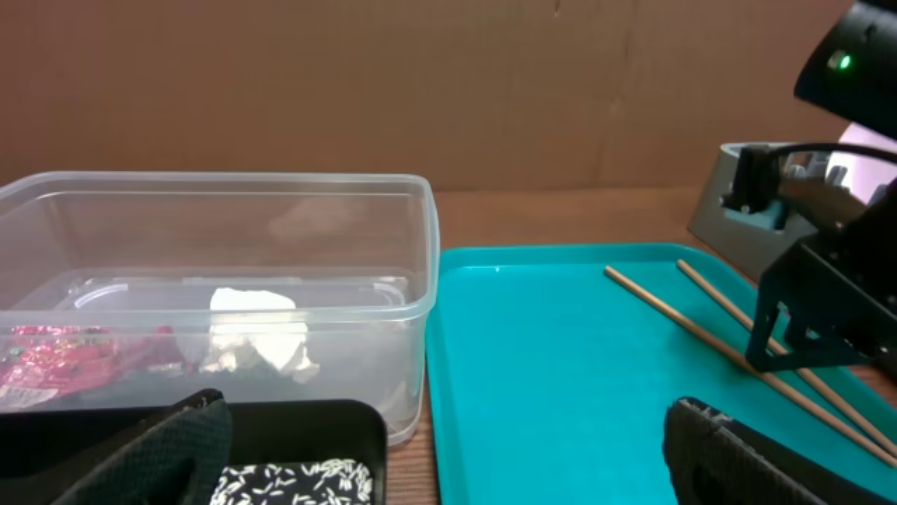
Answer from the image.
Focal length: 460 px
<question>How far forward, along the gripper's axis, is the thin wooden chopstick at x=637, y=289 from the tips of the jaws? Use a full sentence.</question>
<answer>Depth-wise, along the approach, the thin wooden chopstick at x=637, y=289 lies in front of the fingers by 0.288 m.</answer>
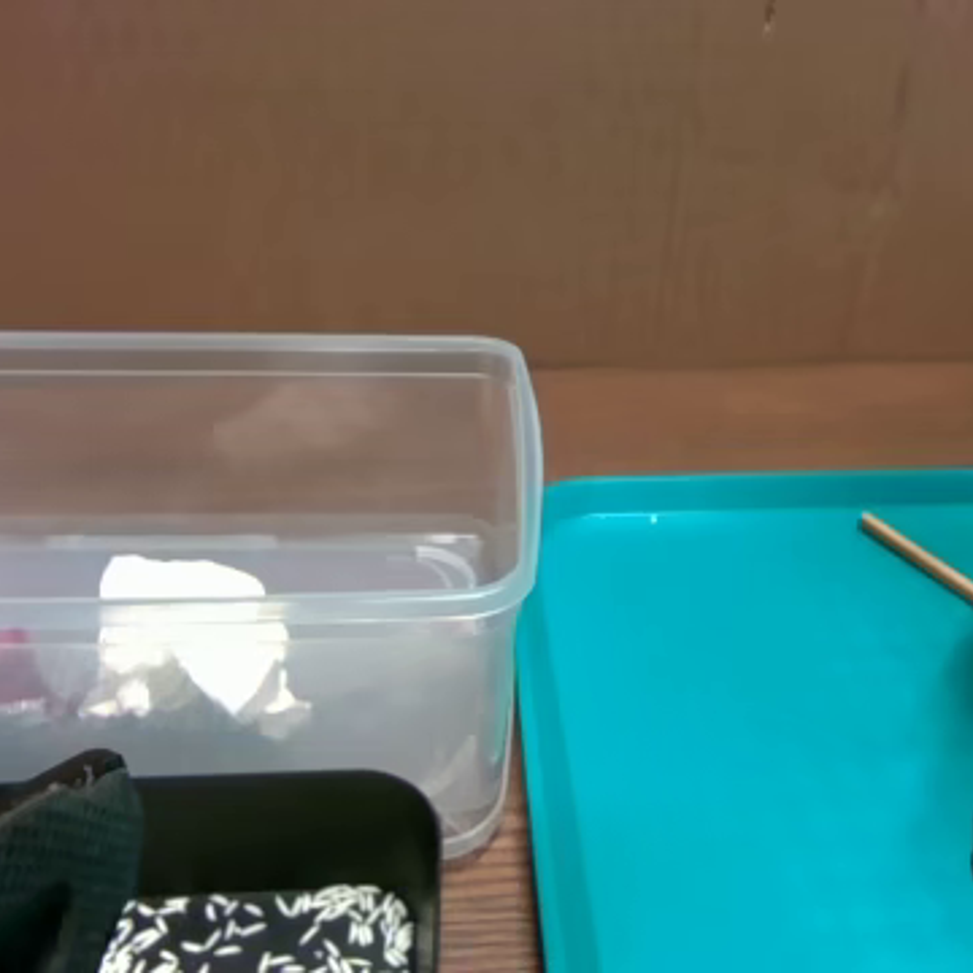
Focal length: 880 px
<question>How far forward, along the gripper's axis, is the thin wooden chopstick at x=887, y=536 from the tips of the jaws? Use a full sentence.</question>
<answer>Depth-wise, along the approach, the thin wooden chopstick at x=887, y=536 lies in front of the fingers by 0.305 m.</answer>
